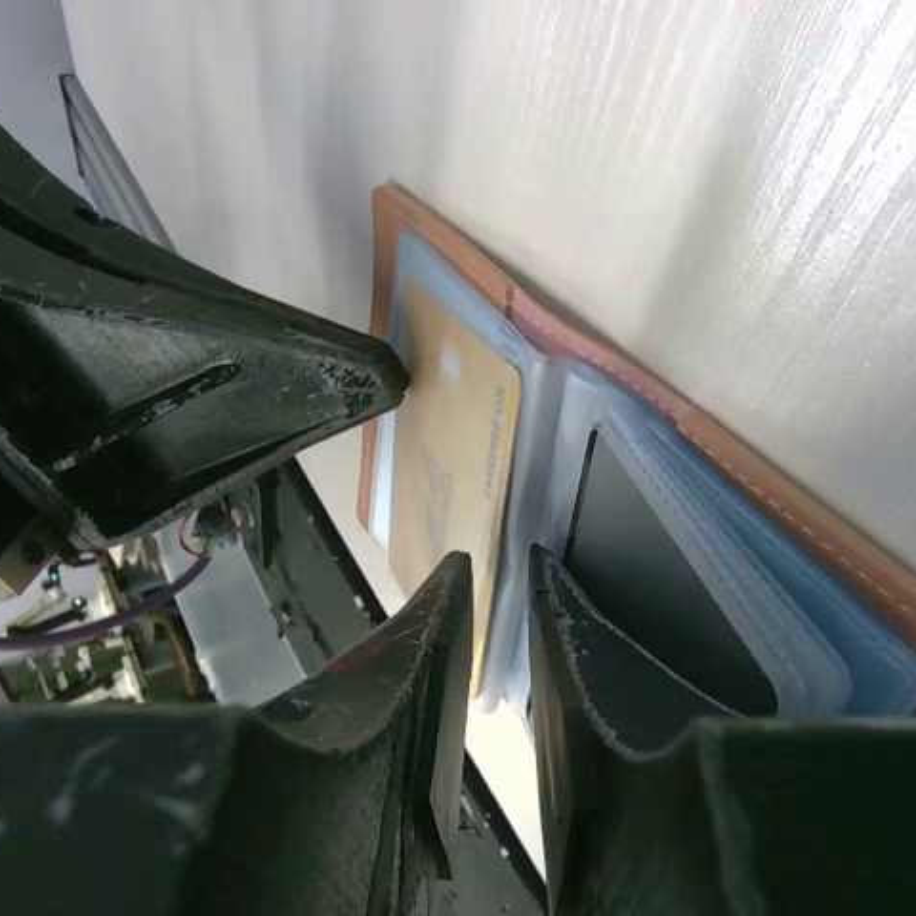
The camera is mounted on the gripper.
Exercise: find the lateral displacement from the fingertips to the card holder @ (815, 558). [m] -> The lateral offset of the card holder @ (815, 558) from the gripper fingertips is 0.042 metres right.
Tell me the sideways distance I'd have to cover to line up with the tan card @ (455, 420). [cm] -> With respect to the gripper tips, the lateral displacement of the tan card @ (455, 420) is 1.0 centimetres left.
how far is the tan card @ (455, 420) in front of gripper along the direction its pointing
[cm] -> Measured along the approach axis, the fingertips are short of the tan card @ (455, 420) by 3.0 centimetres.
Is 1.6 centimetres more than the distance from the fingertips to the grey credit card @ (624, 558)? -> Nope.
